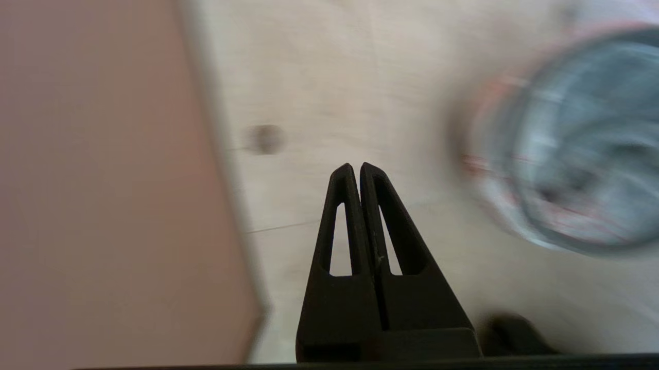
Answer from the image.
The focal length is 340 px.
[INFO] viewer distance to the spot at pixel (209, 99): 25 in.
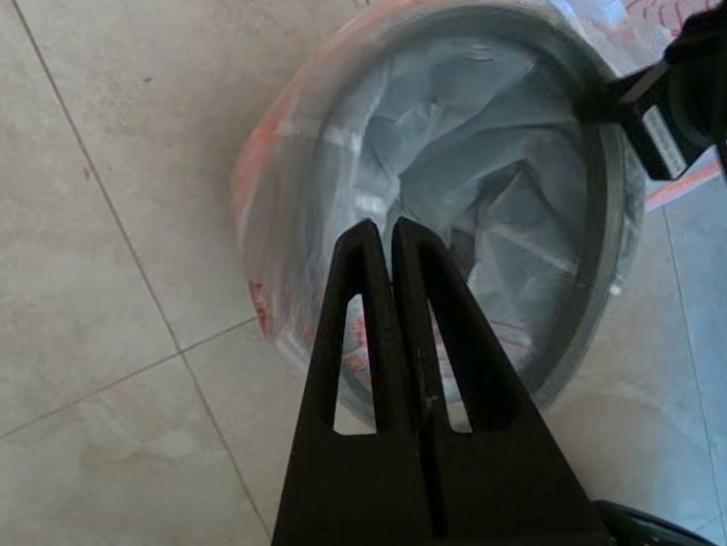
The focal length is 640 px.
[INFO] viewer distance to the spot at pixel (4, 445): 23 in.
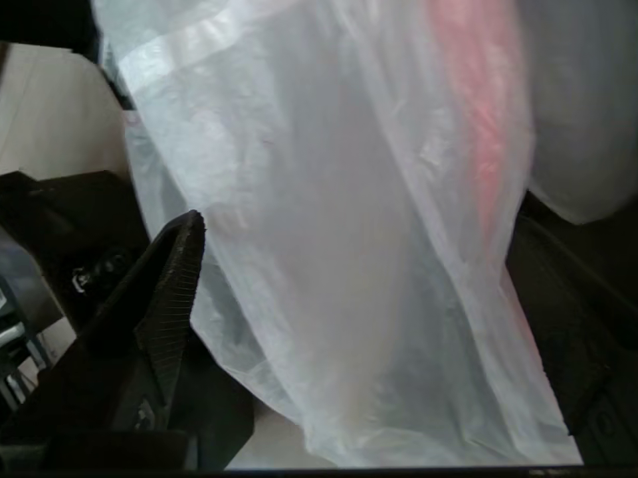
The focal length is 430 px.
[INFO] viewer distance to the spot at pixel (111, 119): 24 in.
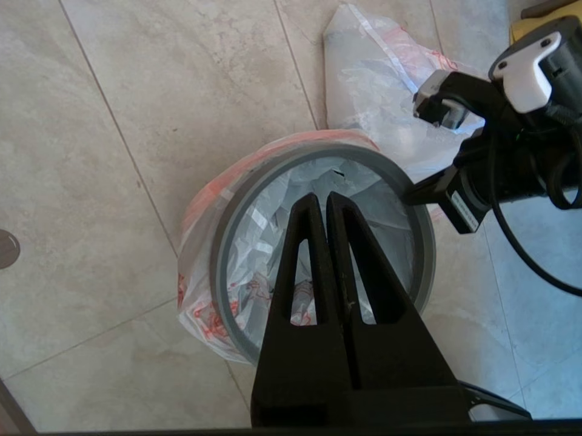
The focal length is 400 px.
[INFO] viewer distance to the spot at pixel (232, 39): 25 in.
